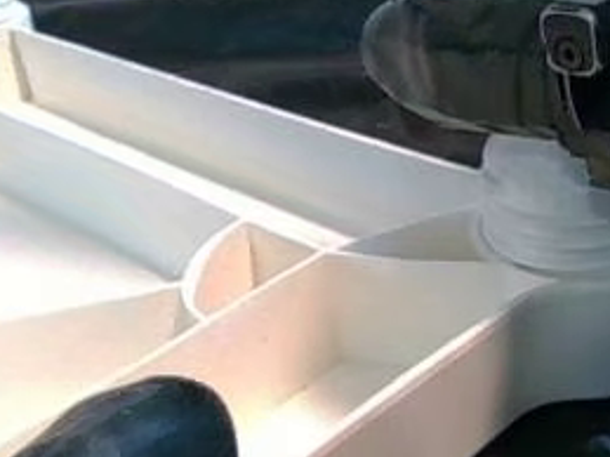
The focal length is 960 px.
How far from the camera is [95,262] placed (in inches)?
11.63

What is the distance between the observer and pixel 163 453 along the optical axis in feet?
0.28

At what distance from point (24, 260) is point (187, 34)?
0.19 metres

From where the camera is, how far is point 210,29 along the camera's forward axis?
462 mm

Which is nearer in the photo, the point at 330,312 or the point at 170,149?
the point at 330,312

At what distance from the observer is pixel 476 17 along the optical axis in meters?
0.17

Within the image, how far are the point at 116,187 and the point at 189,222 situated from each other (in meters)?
0.04

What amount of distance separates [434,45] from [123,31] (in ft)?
1.05

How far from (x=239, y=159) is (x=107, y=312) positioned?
0.296 feet

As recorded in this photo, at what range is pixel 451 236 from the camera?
0.22 m

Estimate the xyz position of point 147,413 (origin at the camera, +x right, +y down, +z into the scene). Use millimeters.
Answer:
(-14, 17, 88)

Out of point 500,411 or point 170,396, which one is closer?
point 170,396

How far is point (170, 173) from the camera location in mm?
289

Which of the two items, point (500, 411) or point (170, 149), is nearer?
point (500, 411)

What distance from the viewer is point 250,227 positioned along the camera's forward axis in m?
0.24

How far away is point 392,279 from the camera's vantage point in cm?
21.4

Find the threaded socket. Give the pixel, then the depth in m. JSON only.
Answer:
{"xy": [585, 239], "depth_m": 0.194}

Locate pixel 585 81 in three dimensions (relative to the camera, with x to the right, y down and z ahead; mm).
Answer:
(45, -24, 155)
